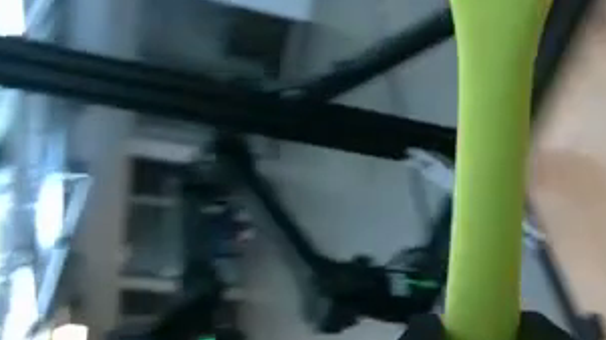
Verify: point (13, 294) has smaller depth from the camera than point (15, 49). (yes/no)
no
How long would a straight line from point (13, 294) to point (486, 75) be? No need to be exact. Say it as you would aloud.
five hundred forty-nine centimetres
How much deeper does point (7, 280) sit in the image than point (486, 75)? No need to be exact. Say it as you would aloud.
four hundred ninety-seven centimetres
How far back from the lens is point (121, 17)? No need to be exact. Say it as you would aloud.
five hundred twelve centimetres
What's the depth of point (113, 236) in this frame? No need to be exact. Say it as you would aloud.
five hundred twenty-one centimetres
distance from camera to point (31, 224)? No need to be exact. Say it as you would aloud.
five hundred ten centimetres
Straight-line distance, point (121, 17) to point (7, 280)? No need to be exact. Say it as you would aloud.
two hundred nine centimetres
